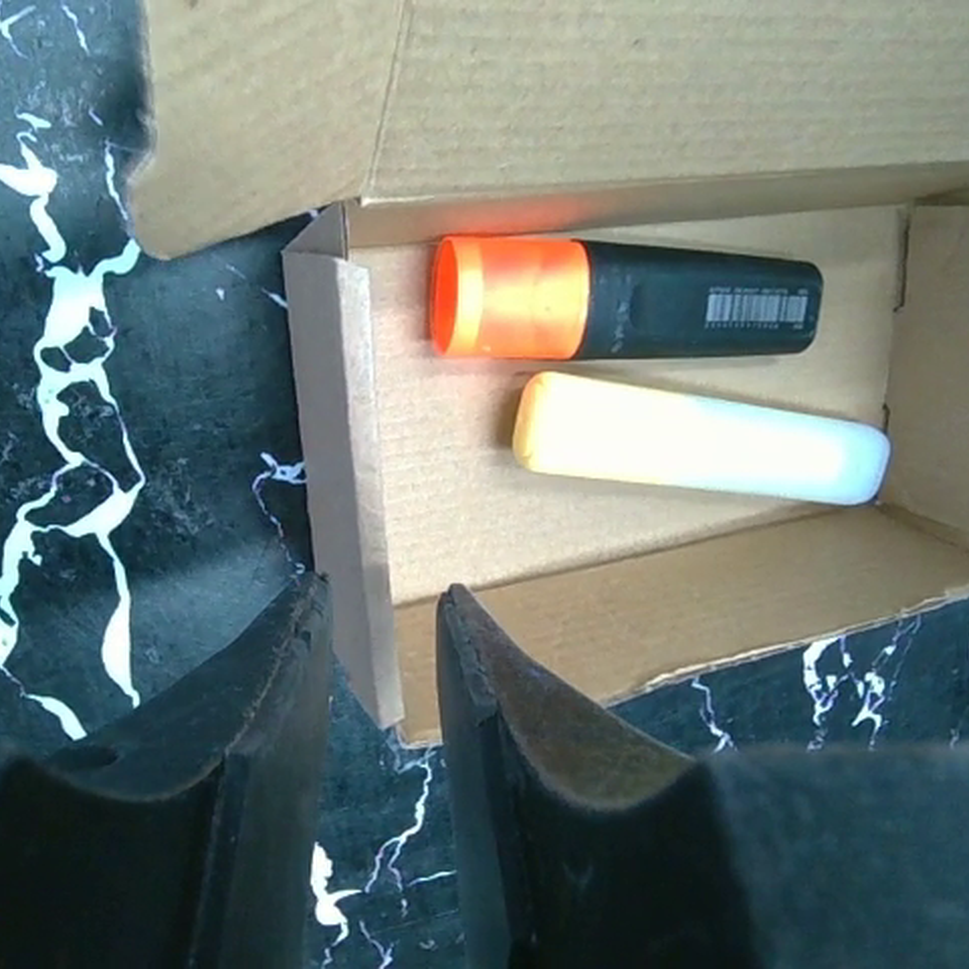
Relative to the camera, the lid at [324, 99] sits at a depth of 115mm.
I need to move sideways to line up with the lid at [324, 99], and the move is 7mm left.
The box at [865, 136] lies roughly 125mm from the fingertips.
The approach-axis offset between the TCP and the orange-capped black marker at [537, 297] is 75mm.
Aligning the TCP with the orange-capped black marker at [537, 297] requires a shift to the right.
